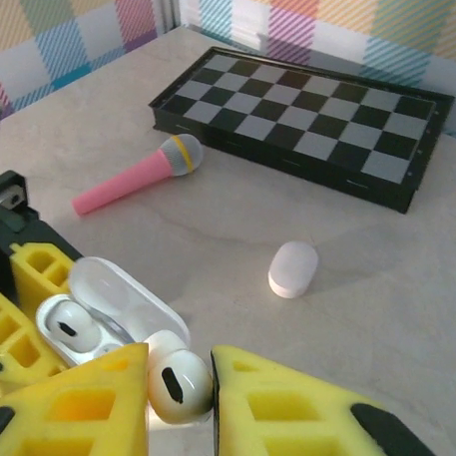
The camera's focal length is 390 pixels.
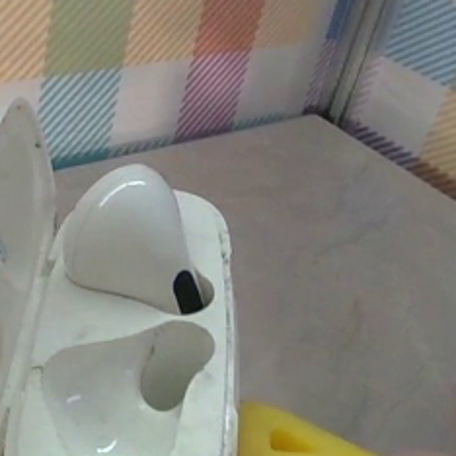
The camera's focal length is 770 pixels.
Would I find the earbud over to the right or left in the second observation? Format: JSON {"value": "left"}
